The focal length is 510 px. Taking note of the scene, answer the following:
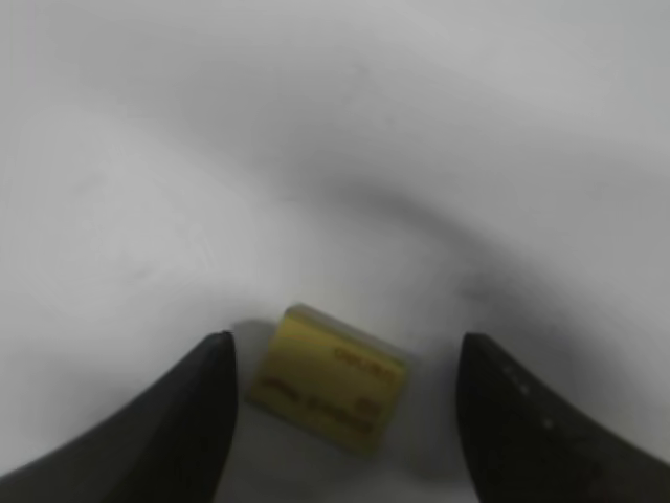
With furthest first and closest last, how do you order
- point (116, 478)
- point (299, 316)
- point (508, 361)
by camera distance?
point (299, 316), point (508, 361), point (116, 478)

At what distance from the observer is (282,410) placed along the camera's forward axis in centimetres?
11.9

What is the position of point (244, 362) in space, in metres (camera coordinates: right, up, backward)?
(-0.023, -0.032, -0.129)

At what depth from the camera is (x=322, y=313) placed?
0.130 metres

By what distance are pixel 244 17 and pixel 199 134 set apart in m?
0.032

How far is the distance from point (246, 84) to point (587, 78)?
3.45 inches

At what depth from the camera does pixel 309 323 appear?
0.403 feet

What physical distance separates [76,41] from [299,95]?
0.058m

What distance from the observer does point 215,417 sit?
10.2 centimetres

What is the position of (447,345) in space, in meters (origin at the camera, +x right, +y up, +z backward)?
(0.028, -0.029, -0.130)

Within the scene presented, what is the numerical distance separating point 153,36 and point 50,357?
8.4 cm

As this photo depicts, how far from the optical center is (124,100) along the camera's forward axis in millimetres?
131

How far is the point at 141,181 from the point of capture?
0.130 m

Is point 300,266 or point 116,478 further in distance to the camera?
point 300,266

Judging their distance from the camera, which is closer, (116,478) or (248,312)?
(116,478)

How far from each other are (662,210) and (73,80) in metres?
0.153

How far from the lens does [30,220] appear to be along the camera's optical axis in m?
0.129

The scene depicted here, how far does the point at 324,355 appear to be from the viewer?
12.1cm

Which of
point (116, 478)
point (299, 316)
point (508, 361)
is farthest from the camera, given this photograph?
point (299, 316)

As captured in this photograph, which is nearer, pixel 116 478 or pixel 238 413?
pixel 116 478

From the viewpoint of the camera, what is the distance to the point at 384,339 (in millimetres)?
130

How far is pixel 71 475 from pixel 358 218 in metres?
0.083

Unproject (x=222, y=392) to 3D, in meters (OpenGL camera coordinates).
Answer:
(-0.023, -0.033, -0.107)
